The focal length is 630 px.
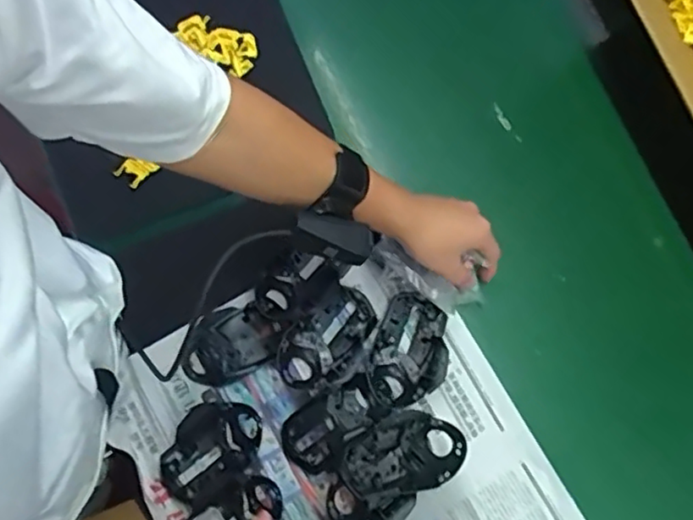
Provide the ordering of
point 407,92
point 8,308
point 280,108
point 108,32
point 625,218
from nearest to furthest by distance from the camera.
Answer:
point 108,32 < point 8,308 < point 280,108 < point 625,218 < point 407,92

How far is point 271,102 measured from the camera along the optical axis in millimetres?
478

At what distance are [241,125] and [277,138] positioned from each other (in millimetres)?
30

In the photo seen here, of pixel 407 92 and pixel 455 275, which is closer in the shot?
pixel 455 275

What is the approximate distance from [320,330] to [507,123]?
318 mm

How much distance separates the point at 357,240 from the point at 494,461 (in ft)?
0.924

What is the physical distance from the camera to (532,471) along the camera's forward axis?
62.9 centimetres

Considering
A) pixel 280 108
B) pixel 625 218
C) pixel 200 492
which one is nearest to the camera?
pixel 280 108

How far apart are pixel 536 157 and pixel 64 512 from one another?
1.944 ft

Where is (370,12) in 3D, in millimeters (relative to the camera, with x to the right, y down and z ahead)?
(32, -324, 827)

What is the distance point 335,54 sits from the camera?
0.836 m

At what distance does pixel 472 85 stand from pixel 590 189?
0.594 feet

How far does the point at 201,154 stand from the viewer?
46.8cm

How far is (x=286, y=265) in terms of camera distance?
0.653m

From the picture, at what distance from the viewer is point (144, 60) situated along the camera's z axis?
1.157ft

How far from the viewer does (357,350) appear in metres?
0.628

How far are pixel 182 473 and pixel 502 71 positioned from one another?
55.7cm

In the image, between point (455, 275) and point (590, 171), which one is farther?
point (590, 171)

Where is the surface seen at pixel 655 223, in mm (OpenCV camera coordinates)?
(335, -40, 686)

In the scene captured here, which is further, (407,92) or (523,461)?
(407,92)

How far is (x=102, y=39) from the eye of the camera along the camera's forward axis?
1.065 ft

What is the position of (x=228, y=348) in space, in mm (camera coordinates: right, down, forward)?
(-118, 88, 631)

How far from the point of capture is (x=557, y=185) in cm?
70.7
